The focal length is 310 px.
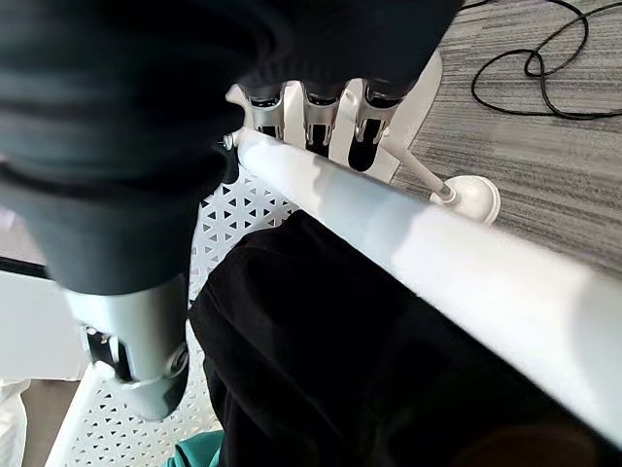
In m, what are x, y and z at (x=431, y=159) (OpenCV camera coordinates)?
(0.291, -0.191, 0.661)

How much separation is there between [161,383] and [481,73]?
0.78 metres

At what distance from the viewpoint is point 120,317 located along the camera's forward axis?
0.06 metres

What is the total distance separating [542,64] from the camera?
541mm

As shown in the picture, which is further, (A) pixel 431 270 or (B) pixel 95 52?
(A) pixel 431 270

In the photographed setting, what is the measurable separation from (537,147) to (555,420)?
601mm

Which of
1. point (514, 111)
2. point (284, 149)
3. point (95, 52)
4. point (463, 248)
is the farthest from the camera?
point (514, 111)

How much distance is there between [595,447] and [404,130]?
2.181ft

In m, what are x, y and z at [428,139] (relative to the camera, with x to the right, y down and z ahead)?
(0.290, -0.239, 0.678)

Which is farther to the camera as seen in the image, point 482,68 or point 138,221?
point 482,68

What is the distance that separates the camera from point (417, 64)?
9.2cm

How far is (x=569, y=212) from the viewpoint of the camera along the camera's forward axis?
0.47 m

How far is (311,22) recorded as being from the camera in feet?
0.20

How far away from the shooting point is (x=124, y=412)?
0.24 m

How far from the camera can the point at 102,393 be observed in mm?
228

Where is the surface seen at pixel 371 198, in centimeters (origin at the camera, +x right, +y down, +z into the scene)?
(2.0, -1.3, 8.0)

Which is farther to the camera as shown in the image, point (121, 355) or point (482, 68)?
point (482, 68)

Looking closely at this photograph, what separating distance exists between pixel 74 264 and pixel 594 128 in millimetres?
674

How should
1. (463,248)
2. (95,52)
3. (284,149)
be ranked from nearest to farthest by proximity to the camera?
(95,52) < (463,248) < (284,149)

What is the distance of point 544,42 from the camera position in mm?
545

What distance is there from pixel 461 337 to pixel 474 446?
0.098ft

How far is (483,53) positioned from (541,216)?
0.37m

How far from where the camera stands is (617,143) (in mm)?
443
